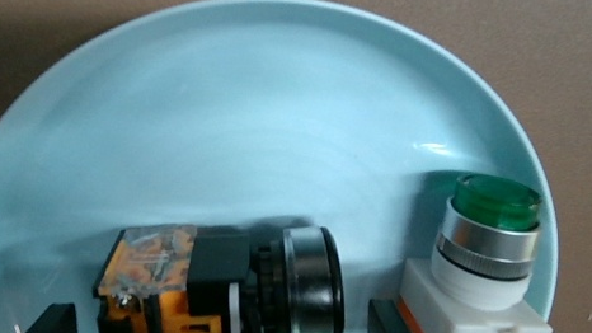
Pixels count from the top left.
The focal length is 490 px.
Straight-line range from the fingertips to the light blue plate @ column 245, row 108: seven centimetres.
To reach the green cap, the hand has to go right.
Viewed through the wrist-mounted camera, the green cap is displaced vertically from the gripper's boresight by four centimetres up.
